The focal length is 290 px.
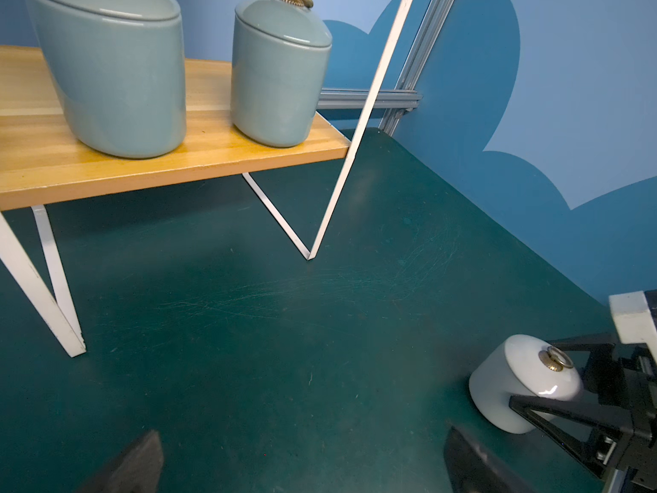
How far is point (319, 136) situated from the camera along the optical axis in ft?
0.954

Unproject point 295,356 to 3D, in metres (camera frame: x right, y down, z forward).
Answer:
(-0.036, 0.111, 0.296)

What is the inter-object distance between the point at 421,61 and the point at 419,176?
30.7 cm

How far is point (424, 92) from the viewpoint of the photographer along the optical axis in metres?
0.787

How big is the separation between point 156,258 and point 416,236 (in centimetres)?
39.9

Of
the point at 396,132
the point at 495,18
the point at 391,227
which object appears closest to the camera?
the point at 391,227

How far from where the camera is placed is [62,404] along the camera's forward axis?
7.92 inches

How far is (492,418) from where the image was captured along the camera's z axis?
1.032ft

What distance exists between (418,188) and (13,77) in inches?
23.44

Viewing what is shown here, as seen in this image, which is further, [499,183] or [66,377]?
[499,183]

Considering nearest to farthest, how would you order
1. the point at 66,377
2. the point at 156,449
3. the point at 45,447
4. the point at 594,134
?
the point at 156,449, the point at 45,447, the point at 66,377, the point at 594,134

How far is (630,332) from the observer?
258mm

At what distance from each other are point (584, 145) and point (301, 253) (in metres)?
0.577

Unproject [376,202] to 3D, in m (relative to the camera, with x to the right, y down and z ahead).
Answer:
(0.084, -0.071, 0.537)

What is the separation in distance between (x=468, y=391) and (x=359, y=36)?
2.214 ft

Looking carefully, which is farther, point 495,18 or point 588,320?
point 495,18

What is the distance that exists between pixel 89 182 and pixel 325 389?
0.834ft

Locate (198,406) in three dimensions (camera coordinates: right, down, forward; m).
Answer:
(-0.115, 0.133, 0.234)

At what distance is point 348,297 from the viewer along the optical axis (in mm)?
373

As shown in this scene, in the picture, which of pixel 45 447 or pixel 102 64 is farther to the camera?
pixel 45 447

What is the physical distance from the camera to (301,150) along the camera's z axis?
0.262m

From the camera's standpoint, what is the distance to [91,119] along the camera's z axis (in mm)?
164

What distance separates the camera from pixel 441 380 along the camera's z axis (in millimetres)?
339
